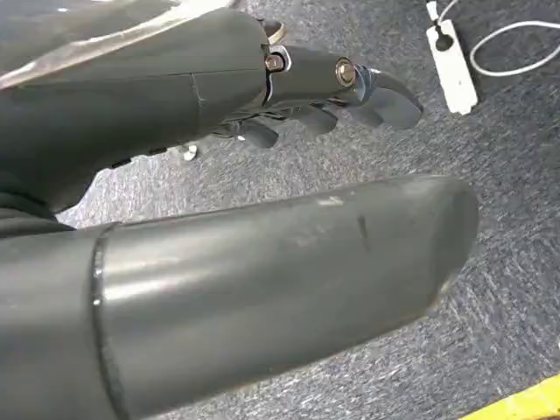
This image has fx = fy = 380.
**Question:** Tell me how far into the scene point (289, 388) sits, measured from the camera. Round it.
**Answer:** 67 centimetres.

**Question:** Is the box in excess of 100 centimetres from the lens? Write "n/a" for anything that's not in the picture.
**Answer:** n/a

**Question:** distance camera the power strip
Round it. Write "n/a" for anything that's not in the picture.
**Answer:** 75 centimetres.

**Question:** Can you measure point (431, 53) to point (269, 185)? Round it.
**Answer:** 48 centimetres.

